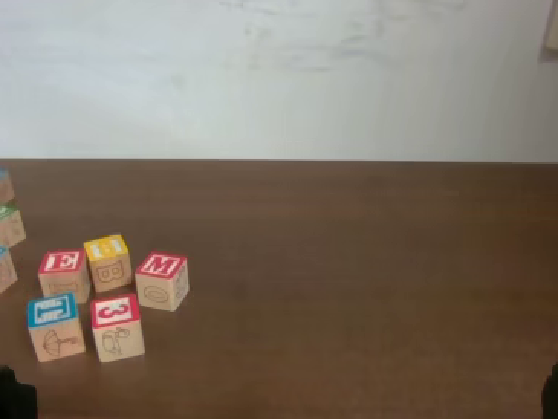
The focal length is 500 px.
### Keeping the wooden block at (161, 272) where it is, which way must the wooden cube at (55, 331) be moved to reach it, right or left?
Right.

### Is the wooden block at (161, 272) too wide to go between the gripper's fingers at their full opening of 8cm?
Nope.

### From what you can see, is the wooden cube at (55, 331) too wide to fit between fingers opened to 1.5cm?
Yep.

